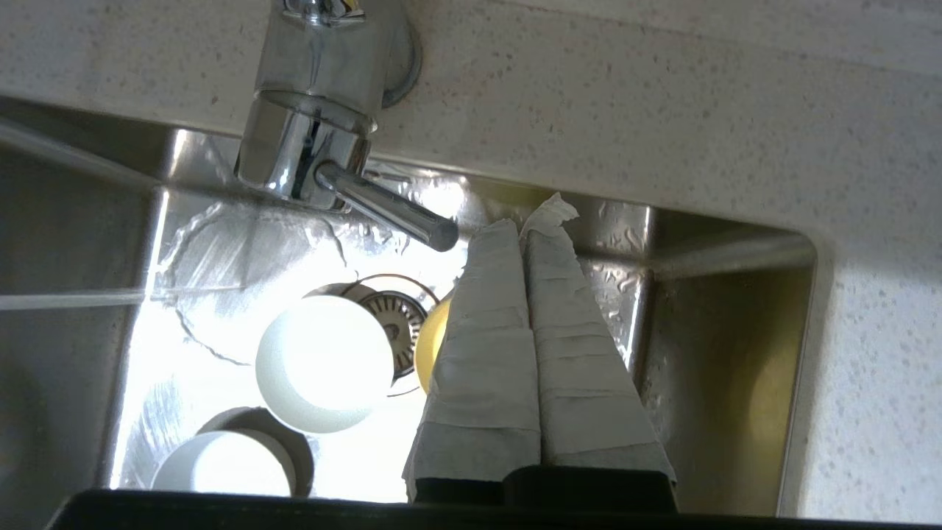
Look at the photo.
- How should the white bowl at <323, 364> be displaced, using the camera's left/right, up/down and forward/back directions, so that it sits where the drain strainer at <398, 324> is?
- 7cm to the right, 4cm up, 0cm forward
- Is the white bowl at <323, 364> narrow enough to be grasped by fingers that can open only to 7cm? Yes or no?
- no
